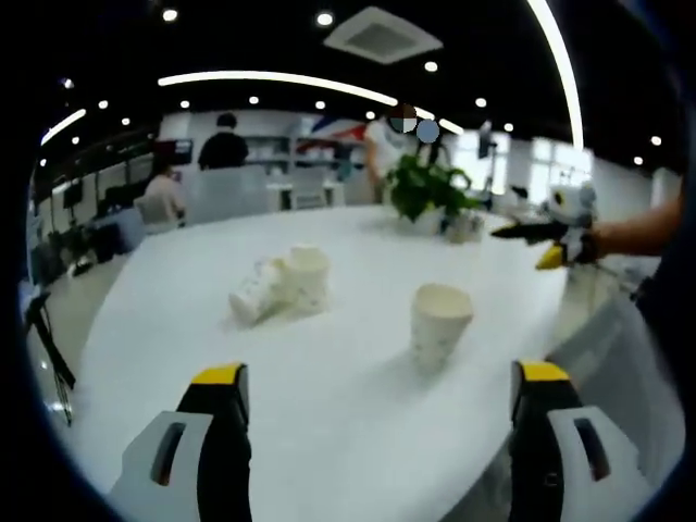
Guess how far the surface at x=317, y=443 is from the lens. In cm, please. Answer in a sentence.
Answer: The surface at x=317, y=443 appears at a camera distance of 16.6 centimeters.
Tell me the distance from the viewpoint to the surface at x=340, y=393. In cm, please. Answer in a sentence.
Answer: The scene depth at the surface at x=340, y=393 is 22.7 centimeters.
What's the distance from my viewpoint to the surface at x=290, y=171 in cm? Answer in a sentence.
Answer: The distance between the lens and the surface at x=290, y=171 is 476.6 centimeters.
the surface at x=281, y=348 or the surface at x=216, y=194 nearer to camera
Answer in a sentence.
Answer: Of the two, the surface at x=281, y=348 and the surface at x=216, y=194, the one nearest the camera is the surface at x=281, y=348.
What's the depth of the surface at x=527, y=326 in this frame in cm? Answer in a sentence.
Answer: The z-distance from the camera to the surface at x=527, y=326 is 35.1 centimeters.
Tell me the distance from the viewpoint to the surface at x=206, y=278. In cm, please. Answer in a sentence.
Answer: In this image, the depth of the surface at x=206, y=278 is roughly 42.2 centimeters.
Measure how far the surface at x=281, y=348 and the surface at x=340, y=393 are from each other. In cm, please. Answer in a sentence.
Answer: distance from the surface at x=281, y=348 to the surface at x=340, y=393 is roughly 10.6 centimeters
